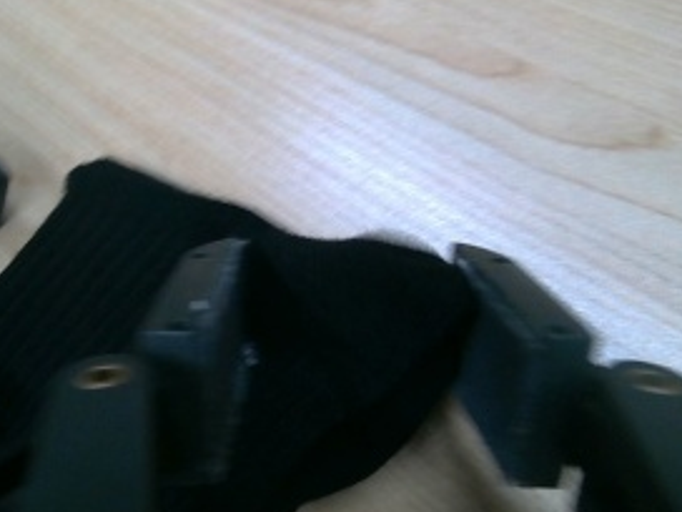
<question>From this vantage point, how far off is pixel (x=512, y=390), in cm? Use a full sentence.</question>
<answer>In camera coordinates, pixel (x=512, y=390) has a depth of 7.2 centimetres.</answer>
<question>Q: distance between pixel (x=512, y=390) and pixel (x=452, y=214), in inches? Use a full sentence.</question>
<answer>As the crow flies, pixel (x=512, y=390) to pixel (x=452, y=214) is 2.2 inches.</answer>
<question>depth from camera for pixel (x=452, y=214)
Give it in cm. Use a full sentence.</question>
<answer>In this image, the depth of pixel (x=452, y=214) is roughly 12.1 centimetres.</answer>
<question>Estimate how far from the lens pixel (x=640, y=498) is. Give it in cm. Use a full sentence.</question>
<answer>Measured from the camera, pixel (x=640, y=498) is 5.4 centimetres away.</answer>
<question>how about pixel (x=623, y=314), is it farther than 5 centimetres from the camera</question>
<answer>yes</answer>
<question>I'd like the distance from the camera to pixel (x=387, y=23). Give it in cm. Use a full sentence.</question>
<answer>The estimated depth of pixel (x=387, y=23) from the camera is 14.2 centimetres.</answer>
